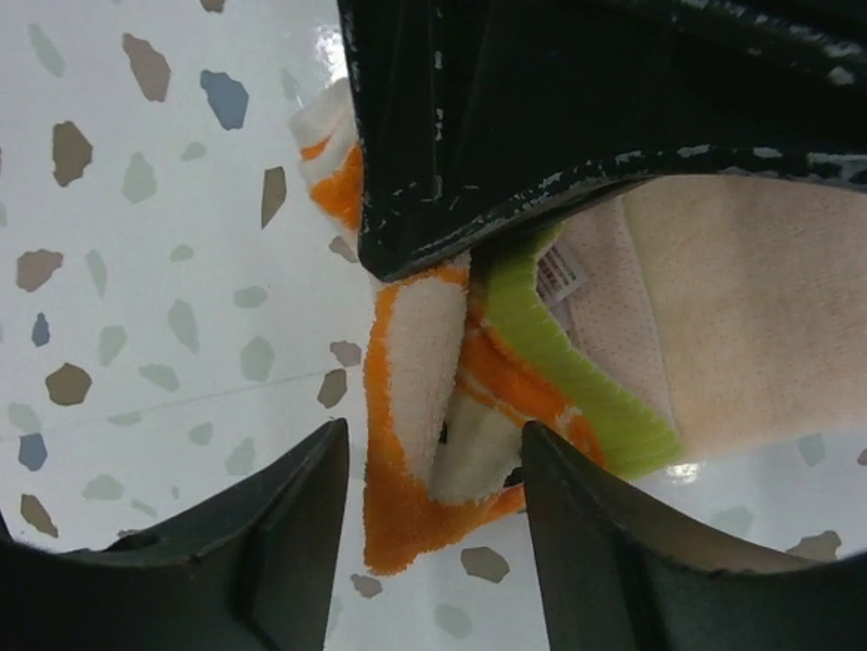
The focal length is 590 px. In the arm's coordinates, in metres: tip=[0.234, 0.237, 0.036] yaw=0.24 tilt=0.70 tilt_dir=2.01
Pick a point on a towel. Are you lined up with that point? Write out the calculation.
Towel: pixel (689, 320)
Where the gripper would land if lowered vertically: (433, 436)
Error right in the picture ≈ 0.067 m
Error up in the picture ≈ 0.028 m
Picture right, in the arm's axes = (cos(yaw), sin(yaw)) = (cos(0.24), sin(0.24)) = (0.971, 0.238)
Picture up, in the arm's axes = (-sin(yaw), cos(yaw)) = (-0.238, 0.971)
Move = error right × picture right + error up × picture up = 0.067 × (0.971, 0.238) + 0.028 × (-0.238, 0.971) = (0.058, 0.043) m
Goal = tip + move = (0.234, 0.237) + (0.058, 0.043) = (0.292, 0.280) m
Length of the move = √(0.058² + 0.043²) = 0.072 m
Lined up (within 0.02 m)? 0.072 ≥ 0.02, so no
